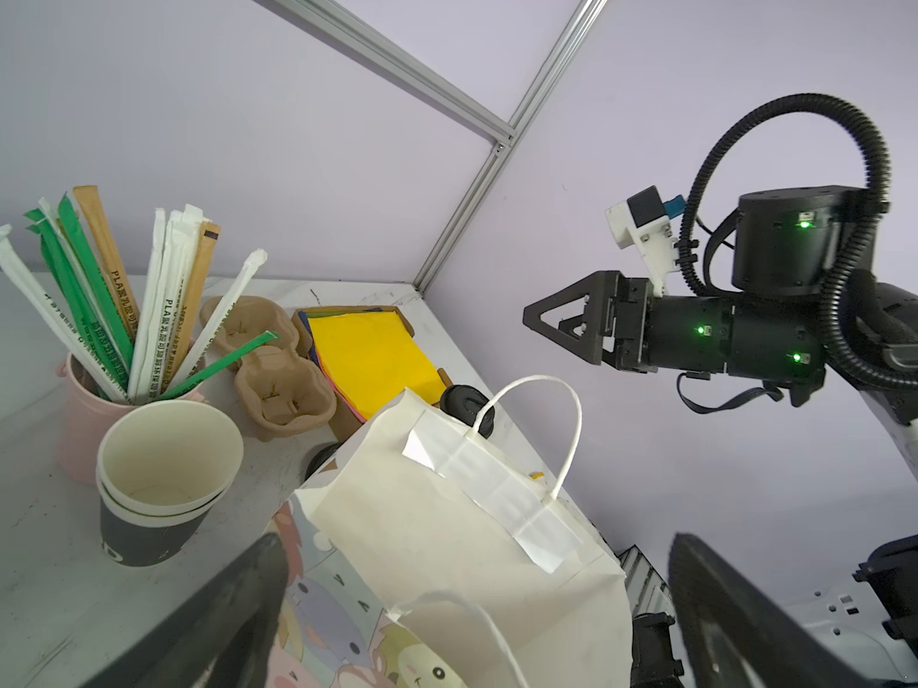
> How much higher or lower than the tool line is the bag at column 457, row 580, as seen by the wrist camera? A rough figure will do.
Down: 240 mm.
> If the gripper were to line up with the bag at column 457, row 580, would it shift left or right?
Left.
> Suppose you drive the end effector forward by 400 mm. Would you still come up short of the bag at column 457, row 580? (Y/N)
N.
